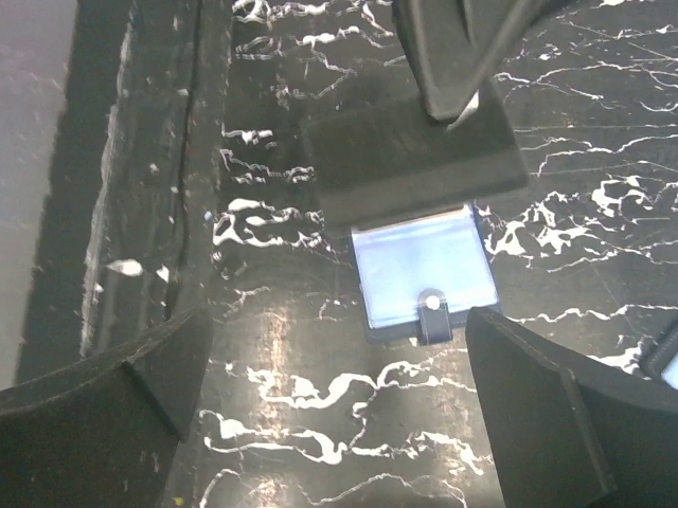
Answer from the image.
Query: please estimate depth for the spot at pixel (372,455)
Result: About 33.0 cm from the camera.
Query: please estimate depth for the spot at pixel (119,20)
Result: About 44.4 cm from the camera.
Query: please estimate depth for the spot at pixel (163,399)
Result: About 10.9 cm from the camera.
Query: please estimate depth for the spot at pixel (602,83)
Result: About 38.6 cm from the camera.
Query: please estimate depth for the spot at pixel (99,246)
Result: About 38.9 cm from the camera.
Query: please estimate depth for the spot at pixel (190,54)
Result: About 43.1 cm from the camera.
